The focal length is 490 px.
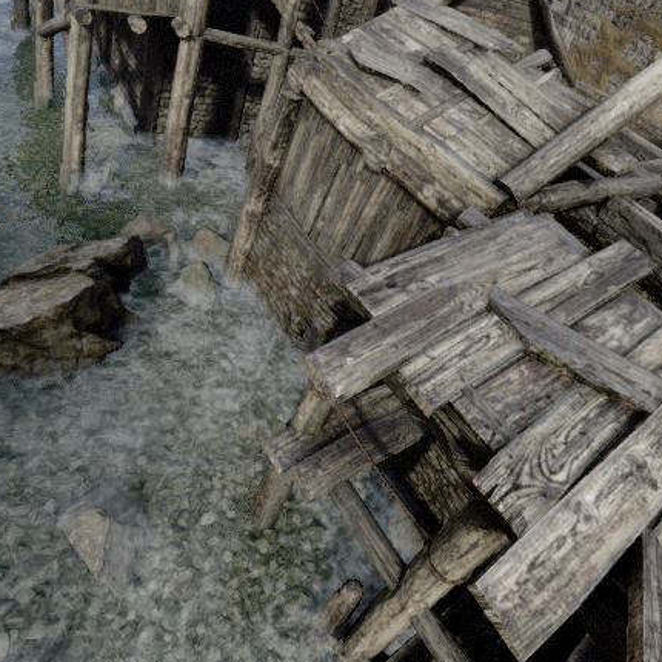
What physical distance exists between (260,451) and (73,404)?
3291 mm

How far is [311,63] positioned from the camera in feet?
27.1

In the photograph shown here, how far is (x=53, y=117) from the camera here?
50.2ft

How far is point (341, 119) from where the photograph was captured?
7.67 meters

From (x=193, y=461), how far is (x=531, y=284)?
255 inches

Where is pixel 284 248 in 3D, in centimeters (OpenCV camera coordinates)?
(-91, -172, 1008)

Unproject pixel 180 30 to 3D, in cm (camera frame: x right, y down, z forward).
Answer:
(-341, -694, 1110)

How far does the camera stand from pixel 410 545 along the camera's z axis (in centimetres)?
827

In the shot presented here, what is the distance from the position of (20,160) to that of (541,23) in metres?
13.7

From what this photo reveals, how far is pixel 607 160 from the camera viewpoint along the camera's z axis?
19.5 feet

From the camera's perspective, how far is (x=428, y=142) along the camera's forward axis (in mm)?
6538

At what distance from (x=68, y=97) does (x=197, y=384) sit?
24.2 feet

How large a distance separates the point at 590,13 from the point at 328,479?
66.3ft

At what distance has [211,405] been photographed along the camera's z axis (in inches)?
381

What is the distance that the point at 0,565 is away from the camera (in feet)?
24.5

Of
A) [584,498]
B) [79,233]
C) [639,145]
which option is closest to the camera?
[584,498]

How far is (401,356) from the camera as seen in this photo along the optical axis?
13.7 feet

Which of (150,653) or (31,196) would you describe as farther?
(31,196)

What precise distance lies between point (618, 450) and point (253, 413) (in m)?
7.05

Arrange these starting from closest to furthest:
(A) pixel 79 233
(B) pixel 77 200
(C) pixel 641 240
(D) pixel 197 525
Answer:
1. (C) pixel 641 240
2. (D) pixel 197 525
3. (A) pixel 79 233
4. (B) pixel 77 200

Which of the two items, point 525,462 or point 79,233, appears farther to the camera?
point 79,233

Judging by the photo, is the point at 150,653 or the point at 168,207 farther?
the point at 168,207

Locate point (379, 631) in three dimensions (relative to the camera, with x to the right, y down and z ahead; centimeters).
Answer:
(60, 339, 600)
